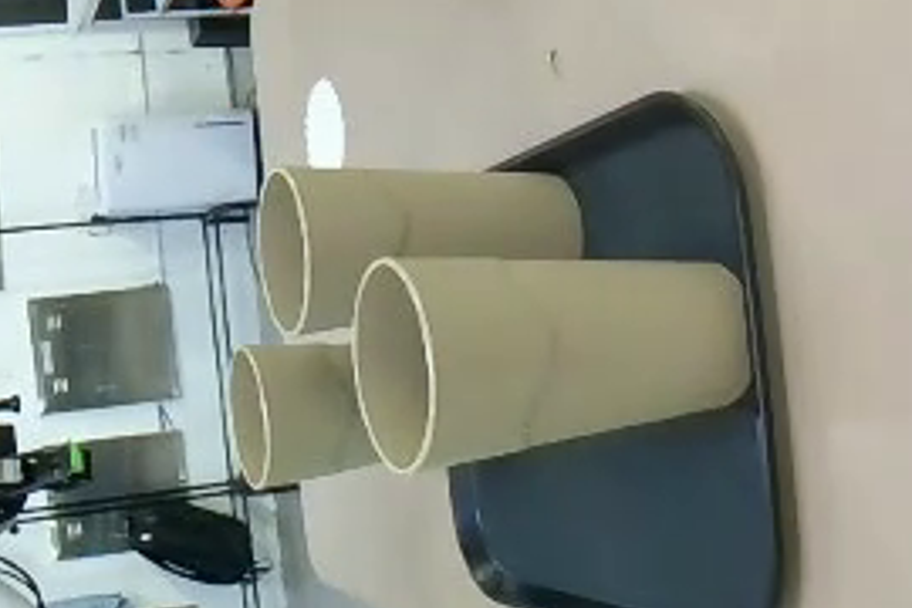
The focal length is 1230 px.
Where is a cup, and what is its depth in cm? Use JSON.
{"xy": [329, 224], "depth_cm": 57.1}
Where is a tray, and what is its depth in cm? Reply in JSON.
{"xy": [636, 535], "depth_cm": 62.4}
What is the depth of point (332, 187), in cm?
57.9
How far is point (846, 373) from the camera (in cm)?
45.7
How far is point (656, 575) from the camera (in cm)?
61.0
